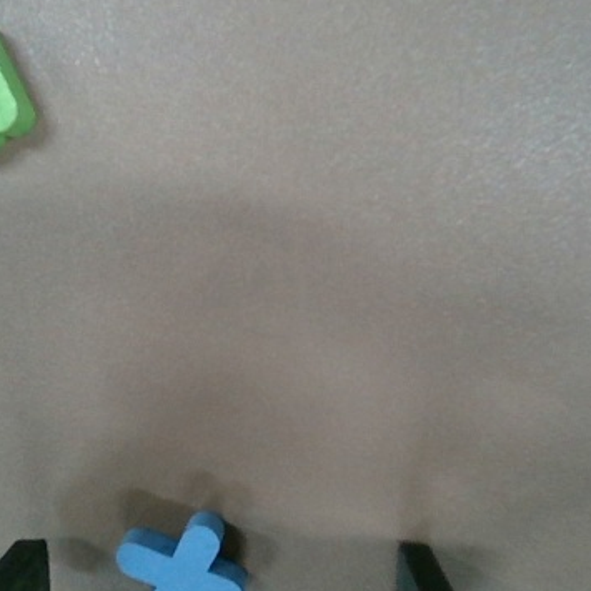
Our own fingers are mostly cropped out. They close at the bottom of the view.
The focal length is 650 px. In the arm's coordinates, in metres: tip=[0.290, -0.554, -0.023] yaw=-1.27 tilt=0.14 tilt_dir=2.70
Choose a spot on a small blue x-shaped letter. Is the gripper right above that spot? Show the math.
Small blue x-shaped letter: at (180, 573)
Going straight down, the gripper lands at: (221, 584)
Gap right in the picture ≈ -0.005 m
Gap up in the picture ≈ 0.015 m
Picture right, in the arm's axes = (cos(yaw), sin(yaw)) = (cos(-1.27), sin(-1.27)) = (0.296, -0.955)
Picture up, in the arm's axes = (-sin(yaw), cos(yaw)) = (0.955, 0.296)
Move = gap right × picture right + gap up × picture up = -0.005 × (0.296, -0.955) + 0.015 × (0.955, 0.296) = (0.013, 0.009) m
Target = tip + move = (0.290, -0.554) + (0.013, 0.009) = (0.303, -0.545) m
Distance to move = √(0.013² + 0.009²) = 0.016 m
Lined up (within 0.02 m)? 0.016 < 0.02, so yes
